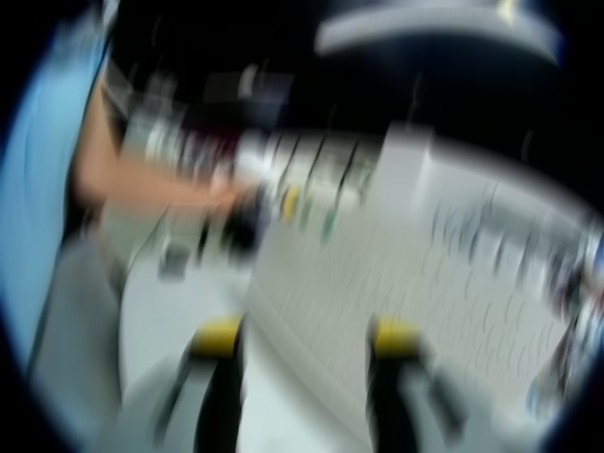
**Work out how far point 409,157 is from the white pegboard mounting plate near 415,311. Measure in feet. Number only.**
9.3

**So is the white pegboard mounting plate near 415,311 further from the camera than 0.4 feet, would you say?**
Yep.

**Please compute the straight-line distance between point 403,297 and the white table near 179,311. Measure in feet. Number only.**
1.6

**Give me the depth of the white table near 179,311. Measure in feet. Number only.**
1.3

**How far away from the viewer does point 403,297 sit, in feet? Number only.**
0.9

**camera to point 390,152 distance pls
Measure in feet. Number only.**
8.8

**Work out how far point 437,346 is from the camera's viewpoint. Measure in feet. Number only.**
0.7

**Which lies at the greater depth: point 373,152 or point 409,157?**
point 373,152

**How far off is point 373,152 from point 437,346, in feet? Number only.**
13.2

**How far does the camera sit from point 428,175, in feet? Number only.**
7.9

